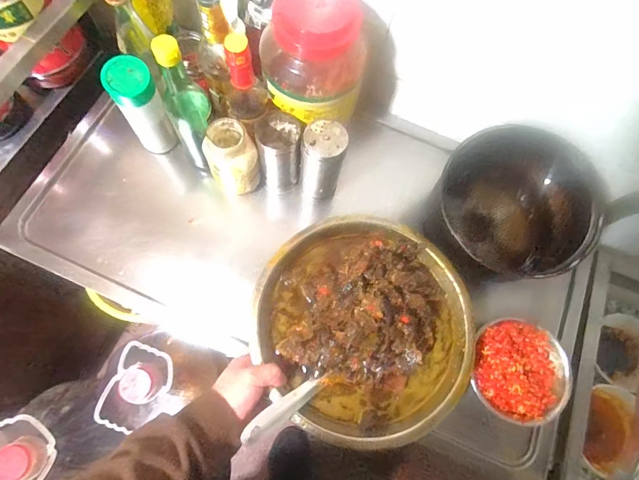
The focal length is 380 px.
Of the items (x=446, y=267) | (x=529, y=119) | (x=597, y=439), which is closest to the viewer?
(x=446, y=267)

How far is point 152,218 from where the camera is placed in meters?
0.833

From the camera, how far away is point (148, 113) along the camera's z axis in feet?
1.886

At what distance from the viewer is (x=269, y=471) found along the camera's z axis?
1.192m

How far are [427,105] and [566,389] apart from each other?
75.6 cm

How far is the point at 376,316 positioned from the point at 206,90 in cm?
42.7

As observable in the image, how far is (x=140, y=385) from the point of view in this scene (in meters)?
0.788

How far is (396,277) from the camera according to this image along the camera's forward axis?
0.516 m

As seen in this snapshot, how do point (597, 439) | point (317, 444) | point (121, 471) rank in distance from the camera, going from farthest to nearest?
point (317, 444) → point (597, 439) → point (121, 471)

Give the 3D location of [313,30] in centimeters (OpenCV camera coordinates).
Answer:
(-0.8, -25.6, 46.8)

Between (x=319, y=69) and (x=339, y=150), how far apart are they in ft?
0.340

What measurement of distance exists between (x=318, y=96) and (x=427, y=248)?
26.2cm

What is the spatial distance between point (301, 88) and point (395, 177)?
0.253 m

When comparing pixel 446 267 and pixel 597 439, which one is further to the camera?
pixel 597 439

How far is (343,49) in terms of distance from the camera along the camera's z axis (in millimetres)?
476

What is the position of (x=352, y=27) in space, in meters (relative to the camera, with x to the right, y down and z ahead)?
(0.040, -0.258, 0.464)

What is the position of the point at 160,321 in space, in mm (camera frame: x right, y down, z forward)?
(-430, 221, 1032)

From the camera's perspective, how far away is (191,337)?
110.7cm

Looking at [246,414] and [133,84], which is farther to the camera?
[133,84]

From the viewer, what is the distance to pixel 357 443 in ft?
1.580

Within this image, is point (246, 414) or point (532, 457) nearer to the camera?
point (246, 414)

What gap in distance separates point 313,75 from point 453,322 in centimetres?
39.1

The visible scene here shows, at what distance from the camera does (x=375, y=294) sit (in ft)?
1.637
